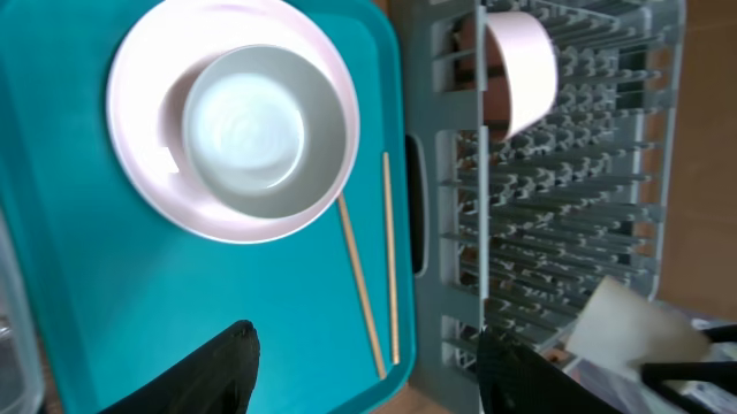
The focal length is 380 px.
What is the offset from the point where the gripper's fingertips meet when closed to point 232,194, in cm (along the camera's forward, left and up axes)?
(19.0, 10.4, 4.3)

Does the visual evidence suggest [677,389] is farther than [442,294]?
No

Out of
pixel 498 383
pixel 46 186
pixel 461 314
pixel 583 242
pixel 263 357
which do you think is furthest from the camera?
pixel 583 242

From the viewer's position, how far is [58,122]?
0.231 meters

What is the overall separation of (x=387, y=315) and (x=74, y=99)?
333mm

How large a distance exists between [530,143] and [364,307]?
0.303 meters

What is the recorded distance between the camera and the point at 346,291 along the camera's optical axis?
0.379 m

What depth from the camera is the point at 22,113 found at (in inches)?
8.72

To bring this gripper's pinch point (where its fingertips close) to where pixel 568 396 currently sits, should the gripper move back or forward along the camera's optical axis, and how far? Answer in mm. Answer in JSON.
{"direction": "back", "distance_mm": 36}

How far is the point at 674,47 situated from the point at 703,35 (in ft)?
0.817

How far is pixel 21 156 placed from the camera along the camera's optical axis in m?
0.222

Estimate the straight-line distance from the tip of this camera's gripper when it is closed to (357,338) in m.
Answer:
0.317

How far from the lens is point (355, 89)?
0.356m

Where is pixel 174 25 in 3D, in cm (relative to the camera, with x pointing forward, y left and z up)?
(25.2, 13.3, 12.3)

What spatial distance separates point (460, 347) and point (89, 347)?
1.042 ft

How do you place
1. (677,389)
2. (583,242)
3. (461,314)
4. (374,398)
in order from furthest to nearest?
1. (583,242)
2. (374,398)
3. (461,314)
4. (677,389)

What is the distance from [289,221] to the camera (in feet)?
1.051

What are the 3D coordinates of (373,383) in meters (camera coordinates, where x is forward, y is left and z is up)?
(0.415, -0.004, -0.197)

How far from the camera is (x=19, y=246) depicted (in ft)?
0.719

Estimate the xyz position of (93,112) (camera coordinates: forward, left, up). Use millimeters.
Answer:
(242, 180, 62)

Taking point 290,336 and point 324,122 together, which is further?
point 290,336

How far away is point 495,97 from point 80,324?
1.164 ft

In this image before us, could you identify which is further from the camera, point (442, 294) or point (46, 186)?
point (442, 294)

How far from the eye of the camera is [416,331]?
0.427 m

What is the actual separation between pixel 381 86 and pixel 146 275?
10.37 inches

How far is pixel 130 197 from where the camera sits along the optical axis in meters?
0.259

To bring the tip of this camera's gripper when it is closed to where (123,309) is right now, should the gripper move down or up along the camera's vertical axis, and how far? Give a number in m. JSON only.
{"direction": "down", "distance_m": 0.040}
